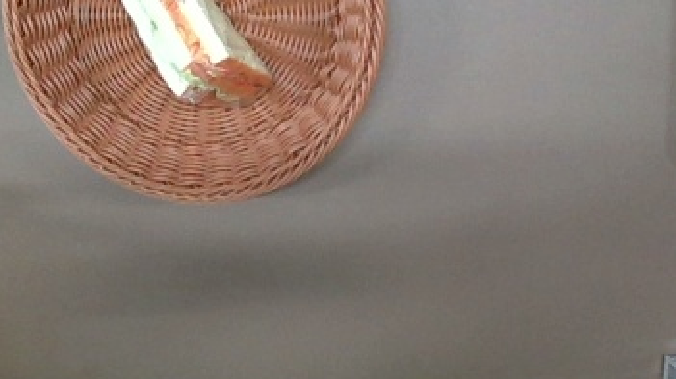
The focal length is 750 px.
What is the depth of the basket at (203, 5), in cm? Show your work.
Real span ≈ 29.1 cm
Endpoints: (2, 5), (386, 5)
Span in pixels = 386 − 2 = 384 px
Depth = focal length × real span ÷ span in pixels = 750 × 29.1 ÷ 384 = 56.8 cm
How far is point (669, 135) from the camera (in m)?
0.649
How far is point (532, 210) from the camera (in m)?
0.670
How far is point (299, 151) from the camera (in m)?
0.607
